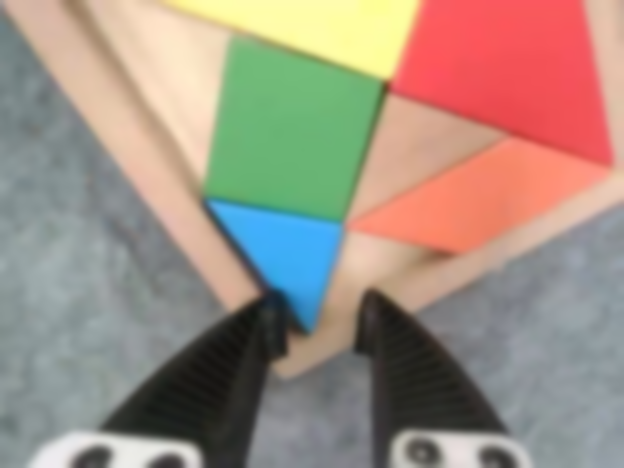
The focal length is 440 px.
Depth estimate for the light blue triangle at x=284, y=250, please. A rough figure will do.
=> 5 in
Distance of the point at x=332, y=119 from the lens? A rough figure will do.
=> 4 in
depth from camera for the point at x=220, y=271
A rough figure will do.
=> 5 in
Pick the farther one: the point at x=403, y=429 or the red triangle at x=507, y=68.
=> The red triangle at x=507, y=68
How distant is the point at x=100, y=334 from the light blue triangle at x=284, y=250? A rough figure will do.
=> 2 in
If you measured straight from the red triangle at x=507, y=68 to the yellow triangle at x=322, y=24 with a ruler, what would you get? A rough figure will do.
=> 2 in
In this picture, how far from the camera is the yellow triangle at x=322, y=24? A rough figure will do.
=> 4 in
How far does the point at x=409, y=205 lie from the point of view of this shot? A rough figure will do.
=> 5 in
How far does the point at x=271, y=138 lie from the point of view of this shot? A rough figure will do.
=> 4 in
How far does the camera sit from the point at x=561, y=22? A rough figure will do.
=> 4 in
